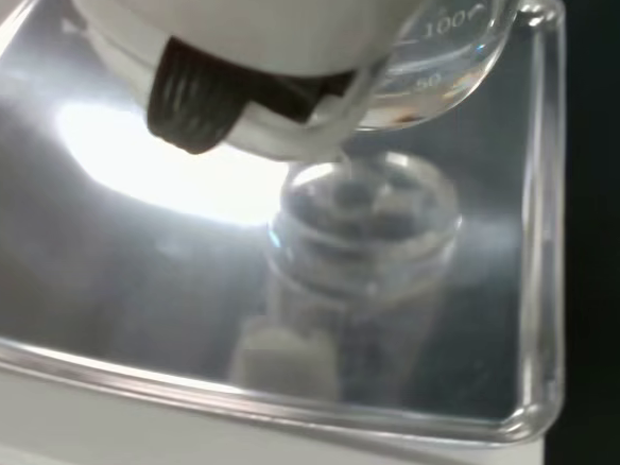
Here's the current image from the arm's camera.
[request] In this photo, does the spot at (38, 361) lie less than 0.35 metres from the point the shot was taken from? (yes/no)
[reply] Yes
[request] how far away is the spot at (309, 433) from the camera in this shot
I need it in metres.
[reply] 0.153 metres
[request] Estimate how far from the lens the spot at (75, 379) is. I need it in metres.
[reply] 0.163 metres
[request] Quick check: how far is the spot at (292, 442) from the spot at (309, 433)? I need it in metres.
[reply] 0.004 metres
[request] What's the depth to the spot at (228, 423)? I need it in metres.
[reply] 0.155 metres
